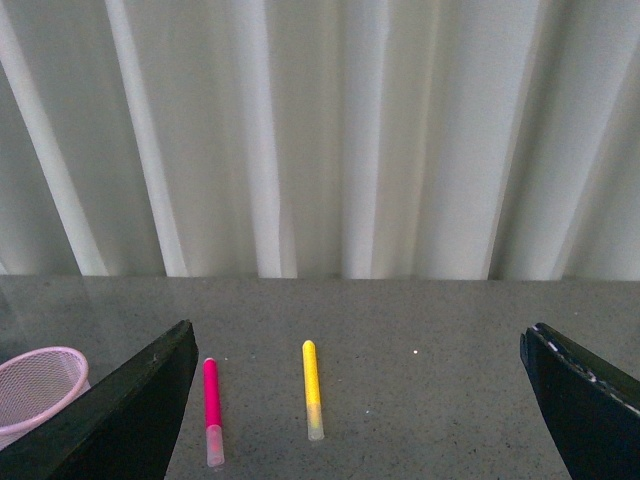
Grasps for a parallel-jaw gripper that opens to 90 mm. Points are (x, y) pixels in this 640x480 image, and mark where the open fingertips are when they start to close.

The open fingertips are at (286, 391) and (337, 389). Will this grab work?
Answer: Yes

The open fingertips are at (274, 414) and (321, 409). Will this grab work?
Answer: No

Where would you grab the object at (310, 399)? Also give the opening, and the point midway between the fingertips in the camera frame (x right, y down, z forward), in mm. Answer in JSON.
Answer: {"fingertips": [[295, 381], [326, 378]], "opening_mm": 36, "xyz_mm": [-11, 157, 463]}

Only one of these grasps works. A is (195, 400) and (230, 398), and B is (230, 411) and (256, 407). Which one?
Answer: A

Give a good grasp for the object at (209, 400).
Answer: [[196, 403], [229, 396]]

